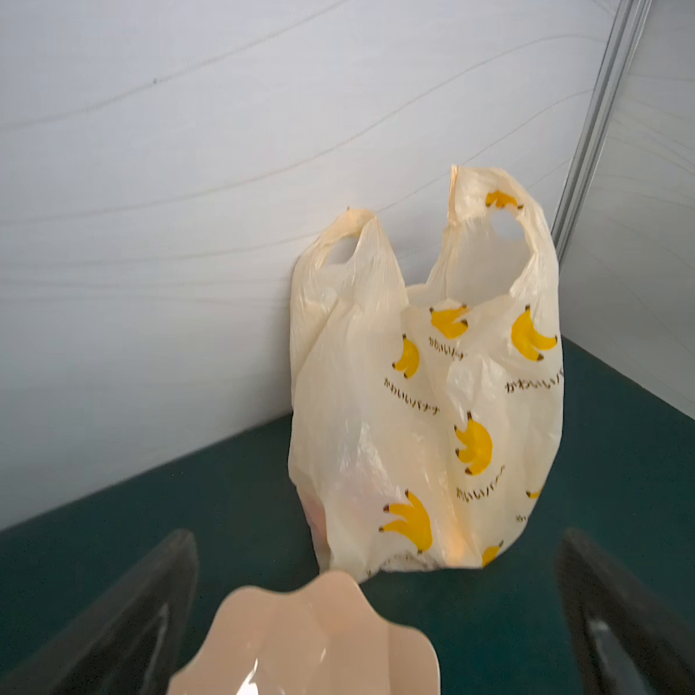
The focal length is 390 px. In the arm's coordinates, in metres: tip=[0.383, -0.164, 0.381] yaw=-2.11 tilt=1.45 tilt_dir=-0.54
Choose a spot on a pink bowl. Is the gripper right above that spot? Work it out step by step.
Pink bowl: pixel (307, 644)
Where the gripper would land: below the image
Offset right in the image ≈ -0.053 m
Offset up in the image ≈ 0.108 m
Image right, in the arm's axes = (cos(yaw), sin(yaw)) = (cos(-2.11), sin(-2.11)) = (-0.513, -0.858)
Image up, in the arm's axes = (-sin(yaw), cos(yaw)) = (0.858, -0.513)
Move = offset right × image right + offset up × image up = -0.053 × (-0.513, -0.858) + 0.108 × (0.858, -0.513) = (0.120, -0.010) m
Target = tip + move = (0.383, -0.164) + (0.120, -0.010) = (0.503, -0.174) m
Length of the move = √(0.120² + (-0.010)²) = 0.120 m
Lined up (within 0.02 m)? 0.120 ≥ 0.02, so no
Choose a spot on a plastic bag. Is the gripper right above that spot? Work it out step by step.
Plastic bag: pixel (425, 409)
Where the gripper would land: below the image
Offset right in the image ≈ 0.062 m
Offset up in the image ≈ 0.253 m
Image right, in the arm's axes = (cos(yaw), sin(yaw)) = (cos(-2.11), sin(-2.11)) = (-0.513, -0.858)
Image up, in the arm's axes = (-sin(yaw), cos(yaw)) = (0.858, -0.513)
Move = offset right × image right + offset up × image up = 0.062 × (-0.513, -0.858) + 0.253 × (0.858, -0.513) = (0.185, -0.183) m
Target = tip + move = (0.383, -0.164) + (0.185, -0.183) = (0.568, -0.347) m
Length of the move = √(0.185² + (-0.183)²) = 0.260 m
Lined up (within 0.02 m)? 0.260 ≥ 0.02, so no
